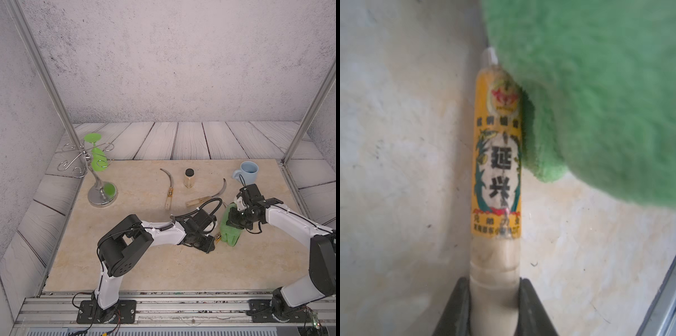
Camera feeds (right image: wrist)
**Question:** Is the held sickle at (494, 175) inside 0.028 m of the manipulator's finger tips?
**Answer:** no

